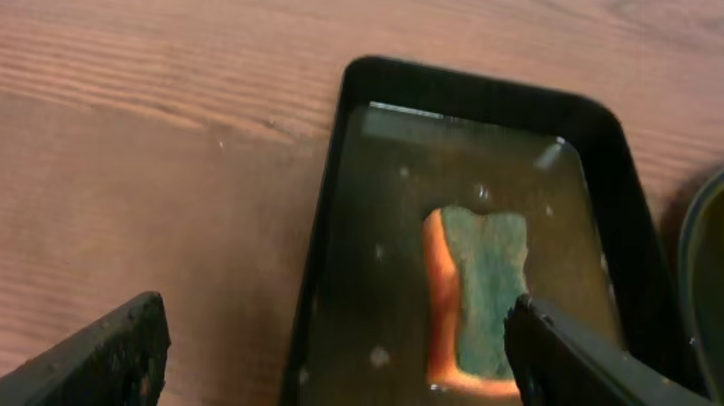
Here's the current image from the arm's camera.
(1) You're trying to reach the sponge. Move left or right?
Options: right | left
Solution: right
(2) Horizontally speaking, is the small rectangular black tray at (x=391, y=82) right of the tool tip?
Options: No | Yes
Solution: Yes
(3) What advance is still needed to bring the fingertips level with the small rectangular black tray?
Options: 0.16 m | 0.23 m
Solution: 0.23 m
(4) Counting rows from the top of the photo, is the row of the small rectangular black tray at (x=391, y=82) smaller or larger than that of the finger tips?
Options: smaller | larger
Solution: smaller
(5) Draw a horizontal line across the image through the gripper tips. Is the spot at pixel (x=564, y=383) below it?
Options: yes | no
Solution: yes
